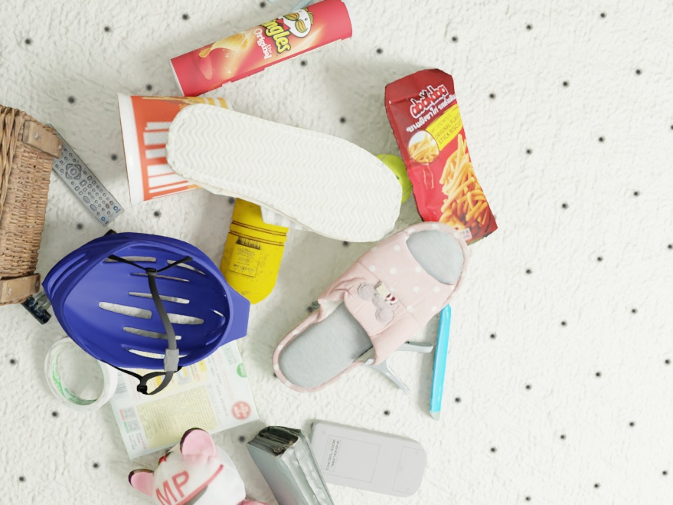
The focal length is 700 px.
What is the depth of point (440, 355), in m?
0.874
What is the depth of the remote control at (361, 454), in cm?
89.0
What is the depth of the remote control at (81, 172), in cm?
83.5
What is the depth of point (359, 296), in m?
0.780
